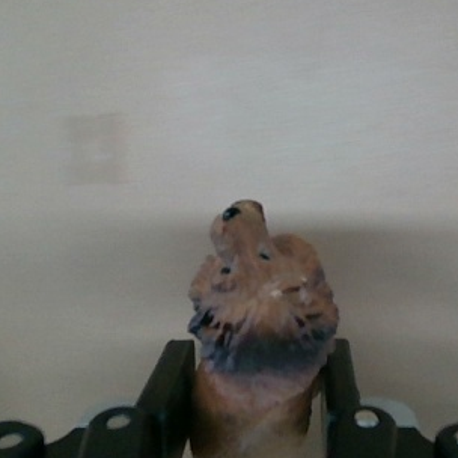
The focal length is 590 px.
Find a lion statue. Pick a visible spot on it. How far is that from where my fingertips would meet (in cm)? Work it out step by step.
Where the fingertips would meet: at (255, 374), depth: about 16.4 cm
Lion statue: at (256, 366), depth: about 11.9 cm
Forward = object depth - fingertip depth = 11.9 - 16.4 = -4.5 cm
Right of the fingertips: about 0.3 cm
Down from the fingertips: about -1.9 cm
Distance = sqrt(forward^2 + right^2 + down^2) = sqrt((-4.5)^2 + 0.3^2 + (-1.9)^2) = 4.9 cm
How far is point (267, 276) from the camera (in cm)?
12.1
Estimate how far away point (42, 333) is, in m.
0.237
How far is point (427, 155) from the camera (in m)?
0.233
